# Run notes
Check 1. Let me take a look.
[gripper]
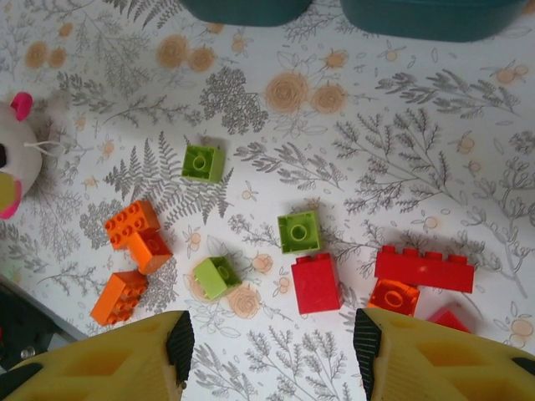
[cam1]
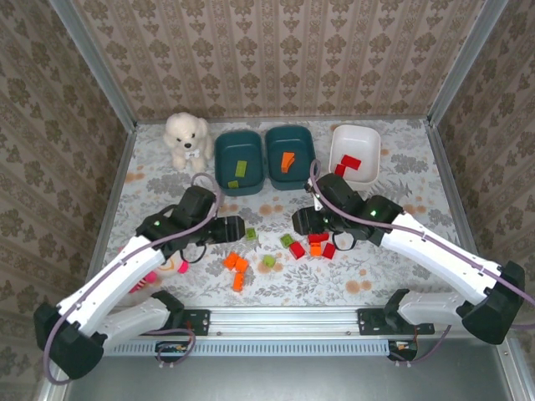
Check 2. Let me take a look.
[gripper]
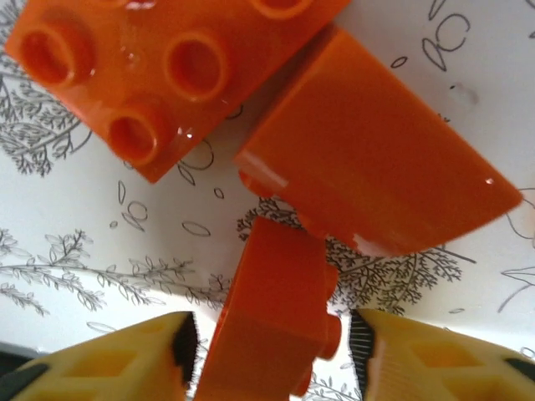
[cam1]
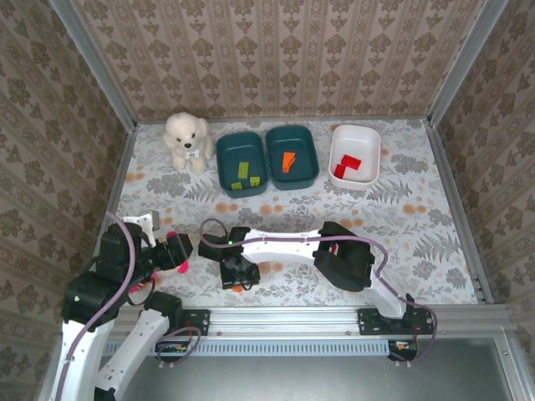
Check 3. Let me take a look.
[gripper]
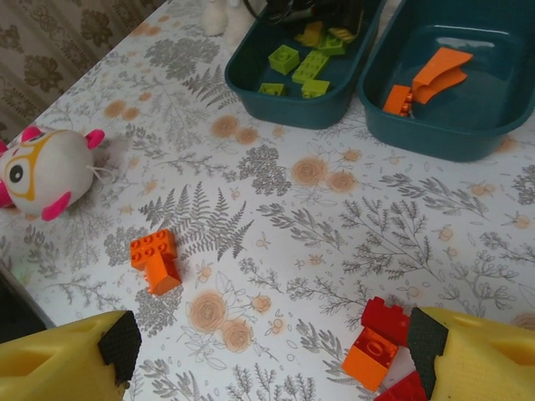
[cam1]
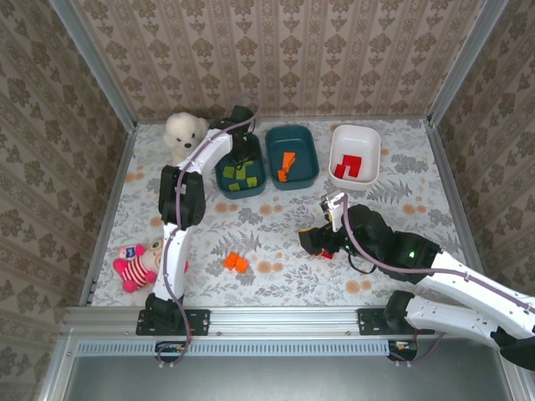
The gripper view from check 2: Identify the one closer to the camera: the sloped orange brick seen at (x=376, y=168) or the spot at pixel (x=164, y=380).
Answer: the sloped orange brick seen at (x=376, y=168)
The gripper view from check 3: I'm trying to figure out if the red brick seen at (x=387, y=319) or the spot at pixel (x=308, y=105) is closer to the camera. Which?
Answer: the red brick seen at (x=387, y=319)
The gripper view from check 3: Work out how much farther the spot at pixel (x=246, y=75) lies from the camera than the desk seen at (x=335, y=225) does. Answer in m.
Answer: about 0.094 meters
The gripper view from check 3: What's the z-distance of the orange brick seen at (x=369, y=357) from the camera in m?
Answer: about 0.256 meters
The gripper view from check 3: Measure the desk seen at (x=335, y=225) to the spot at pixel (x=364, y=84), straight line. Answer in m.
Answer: about 0.159 meters
